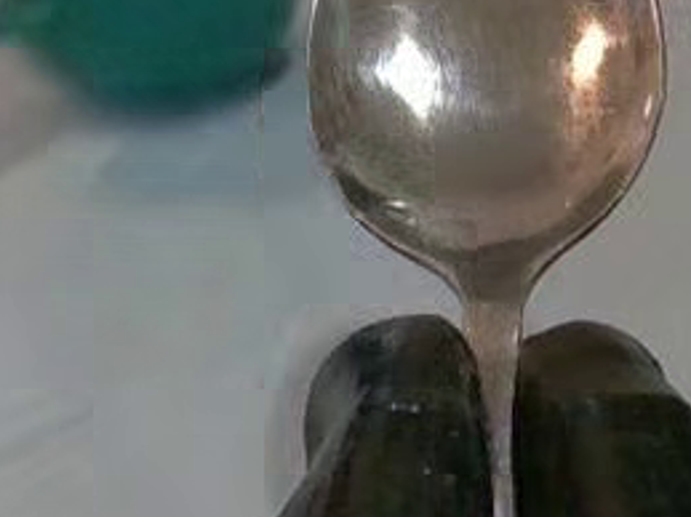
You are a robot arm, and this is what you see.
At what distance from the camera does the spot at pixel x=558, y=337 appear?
98 millimetres.
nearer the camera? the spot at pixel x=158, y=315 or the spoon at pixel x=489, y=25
The spoon at pixel x=489, y=25.
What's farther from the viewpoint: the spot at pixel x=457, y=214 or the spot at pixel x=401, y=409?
The spot at pixel x=457, y=214.
